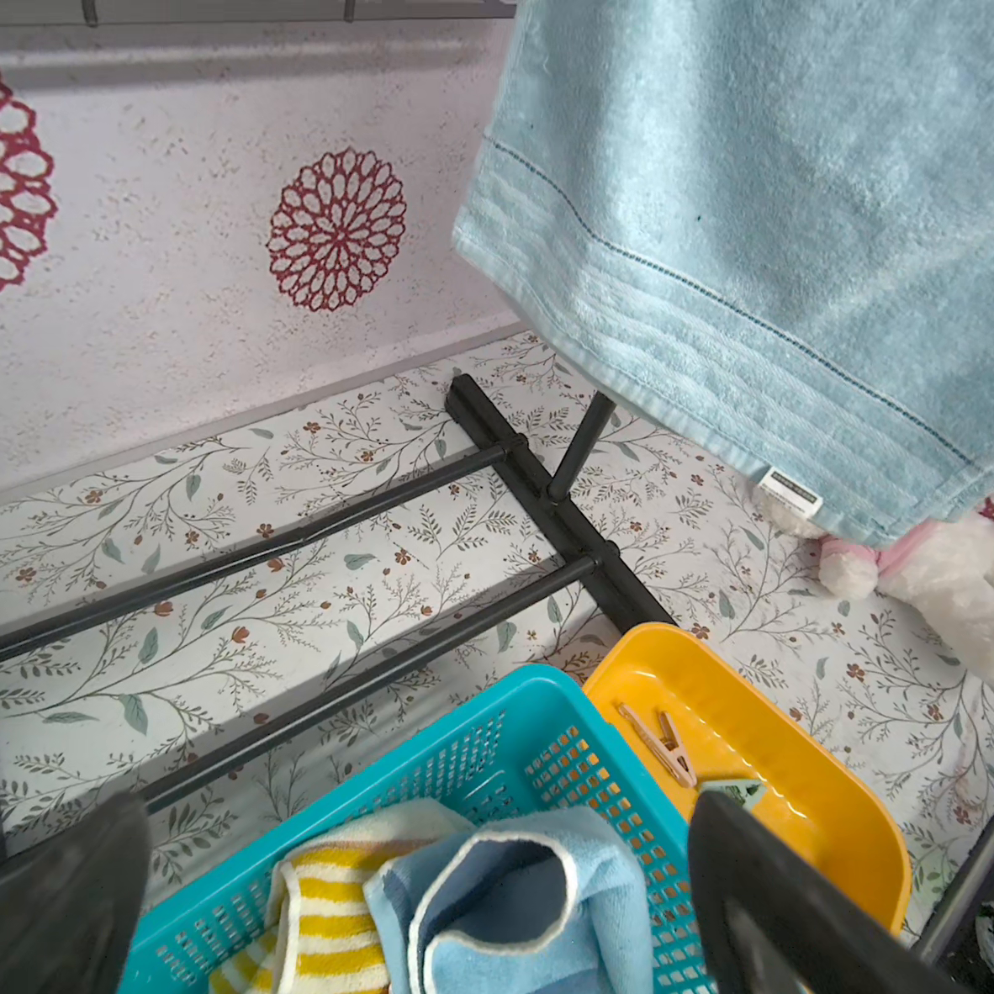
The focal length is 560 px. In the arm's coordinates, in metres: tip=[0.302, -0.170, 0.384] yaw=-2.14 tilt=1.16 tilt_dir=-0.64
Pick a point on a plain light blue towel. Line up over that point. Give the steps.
Plain light blue towel: pixel (880, 218)
Where the gripper would land: (352, 935)
Offset right in the picture ~ 0.213 m
Offset up in the picture ~ 0.237 m
Picture right, in the arm's axes = (cos(yaw), sin(yaw)) = (cos(-2.14), sin(-2.14)) = (-0.539, -0.842)
Picture up, in the arm's axes = (-sin(yaw), cos(yaw)) = (0.842, -0.539)
Move = offset right * picture right + offset up * picture up = 0.213 * (-0.539, -0.842) + 0.237 * (0.842, -0.539) = (0.085, -0.307) m
Goal = tip + move = (0.302, -0.170) + (0.085, -0.307) = (0.387, -0.477) m
Length of the move = sqrt(0.085**2 + (-0.307)**2) = 0.319 m
Lined up before moving (within 0.02 m)? 0.319 >= 0.02, so no
